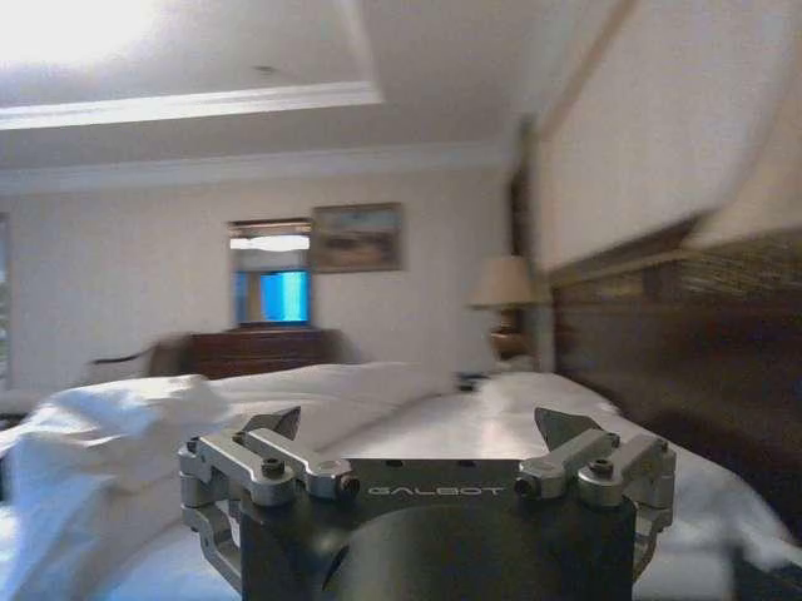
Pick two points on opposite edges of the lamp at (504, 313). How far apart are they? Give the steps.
Physical size ≈ 58.0 cm
Edges: (493, 349), (522, 258)
Apparent size = sqrt((522 - 493)^2 + (349 - 258)^2) = 96 px
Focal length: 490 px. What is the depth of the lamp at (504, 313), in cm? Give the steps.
Distance from the camera = focal length * physical size / apparent size = 490 * 58.0 / 96 = 296.0 cm
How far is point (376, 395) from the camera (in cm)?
187.7
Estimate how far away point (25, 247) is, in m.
4.642
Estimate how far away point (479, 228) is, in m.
4.298
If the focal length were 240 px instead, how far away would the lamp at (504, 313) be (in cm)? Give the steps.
Distance from the camera = focal length * physical size / apparent size = 240 * 58.0 / 96 = 145.0 cm
